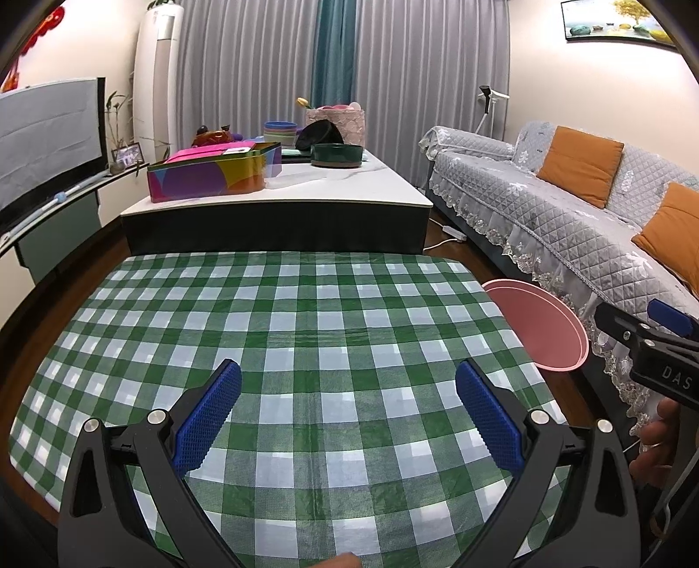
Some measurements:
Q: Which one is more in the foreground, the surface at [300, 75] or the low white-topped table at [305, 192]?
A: The nearer one is the low white-topped table at [305, 192].
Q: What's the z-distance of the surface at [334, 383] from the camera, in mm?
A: About 249 mm.
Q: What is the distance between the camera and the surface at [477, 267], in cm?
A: Maybe 110.9 cm.
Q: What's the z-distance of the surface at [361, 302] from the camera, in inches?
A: I'd say 14.1 in.
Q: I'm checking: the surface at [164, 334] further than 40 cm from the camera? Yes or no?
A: no
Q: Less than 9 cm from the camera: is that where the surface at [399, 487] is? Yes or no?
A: no
